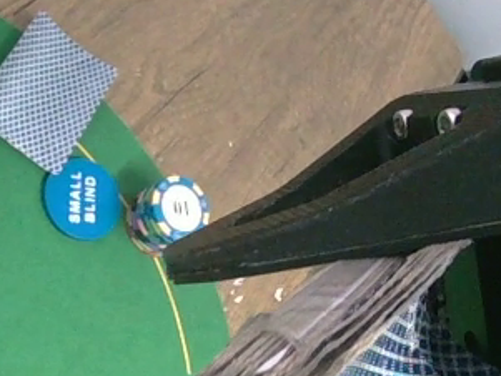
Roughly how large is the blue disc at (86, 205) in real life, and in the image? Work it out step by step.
Real size ≈ 4.4 cm
Edge pixels: (61, 172), (107, 233)
Size in the image = √((107 - 61)² + (233 - 172)²) = 76 px
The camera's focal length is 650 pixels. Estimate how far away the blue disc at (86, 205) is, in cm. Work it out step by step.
Distance = focal length · real size / size in the image = 650 · 4.4 / 76 = 37.6 cm
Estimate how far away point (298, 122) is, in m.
0.514
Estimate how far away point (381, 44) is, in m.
0.607
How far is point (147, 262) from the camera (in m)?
0.399
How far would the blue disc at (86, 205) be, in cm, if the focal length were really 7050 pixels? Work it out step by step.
Distance = focal length · real size / size in the image = 7050 · 4.4 / 76 = 408.2 cm
